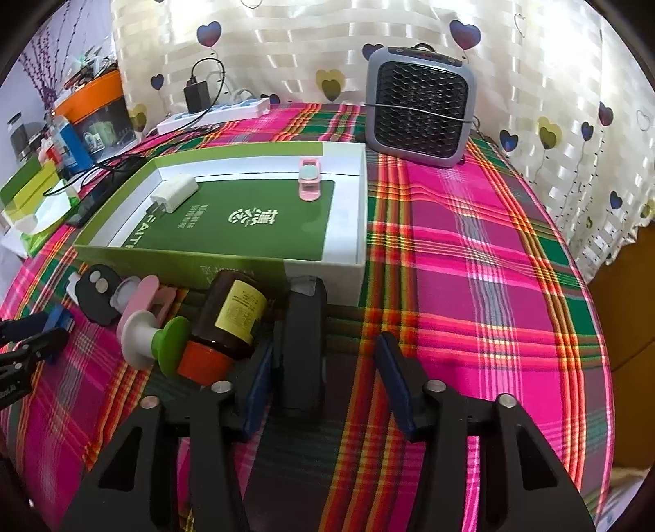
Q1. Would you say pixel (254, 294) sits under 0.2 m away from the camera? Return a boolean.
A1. true

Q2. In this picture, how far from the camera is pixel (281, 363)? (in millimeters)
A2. Somewhere near 96 mm.

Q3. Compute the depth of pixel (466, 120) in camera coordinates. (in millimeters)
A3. About 191 mm from the camera.

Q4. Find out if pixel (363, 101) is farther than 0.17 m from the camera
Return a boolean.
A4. true

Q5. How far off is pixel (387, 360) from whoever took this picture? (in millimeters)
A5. Close to 97 mm.

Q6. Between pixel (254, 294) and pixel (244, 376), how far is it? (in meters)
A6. It comes to 0.043 m.

